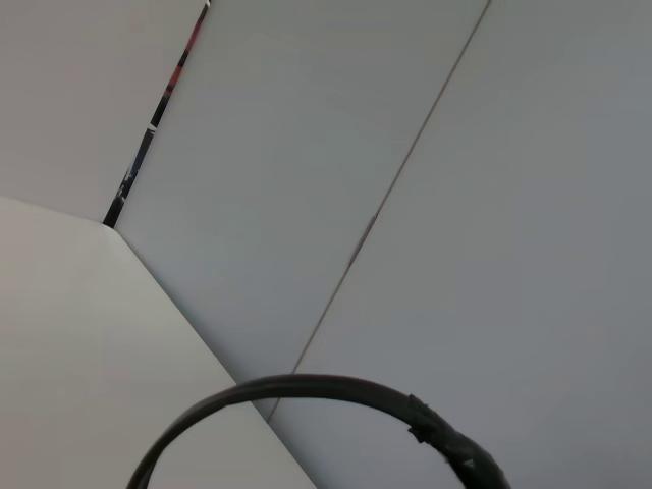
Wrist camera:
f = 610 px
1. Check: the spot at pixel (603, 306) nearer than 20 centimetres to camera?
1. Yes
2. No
2
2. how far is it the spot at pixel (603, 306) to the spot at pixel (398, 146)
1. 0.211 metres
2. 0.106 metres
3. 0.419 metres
1
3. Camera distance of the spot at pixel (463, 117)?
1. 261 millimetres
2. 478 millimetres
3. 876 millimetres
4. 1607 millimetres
2
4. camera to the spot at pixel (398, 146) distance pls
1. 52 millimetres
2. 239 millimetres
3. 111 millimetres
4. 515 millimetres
4
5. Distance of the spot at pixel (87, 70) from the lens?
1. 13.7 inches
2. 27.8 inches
2
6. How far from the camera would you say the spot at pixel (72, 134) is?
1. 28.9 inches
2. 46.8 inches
1
